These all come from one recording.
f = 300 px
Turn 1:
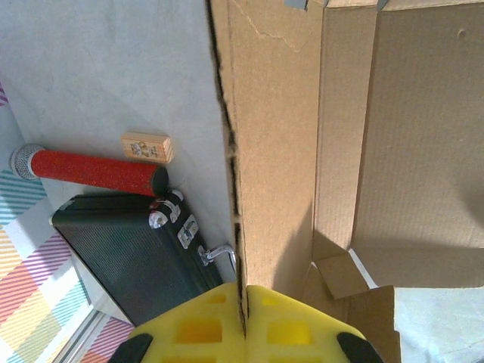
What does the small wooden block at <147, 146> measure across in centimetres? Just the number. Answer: 3.2
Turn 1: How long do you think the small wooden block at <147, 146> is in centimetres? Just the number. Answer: 6.1
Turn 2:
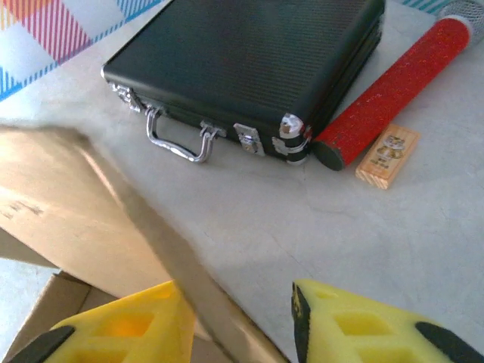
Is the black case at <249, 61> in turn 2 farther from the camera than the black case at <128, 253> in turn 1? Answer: No.
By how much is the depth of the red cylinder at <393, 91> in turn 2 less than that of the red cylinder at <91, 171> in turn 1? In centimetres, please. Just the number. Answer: 10.0
